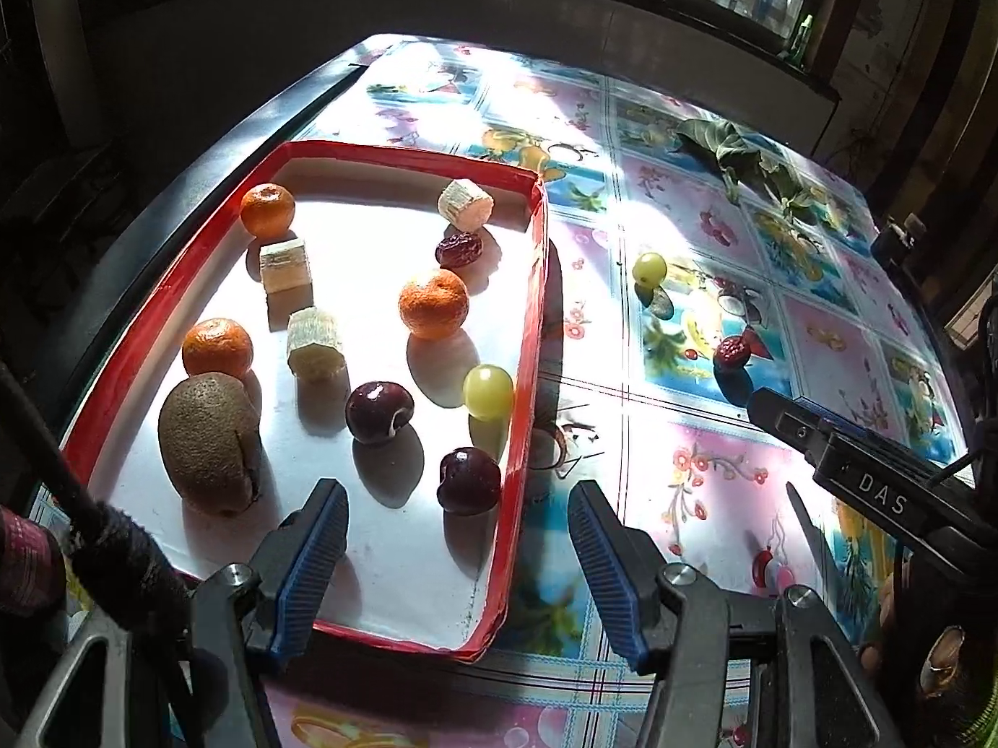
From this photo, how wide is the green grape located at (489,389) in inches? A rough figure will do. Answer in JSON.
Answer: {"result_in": 1}
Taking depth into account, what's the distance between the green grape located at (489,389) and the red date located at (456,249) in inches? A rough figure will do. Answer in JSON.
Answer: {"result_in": 4}
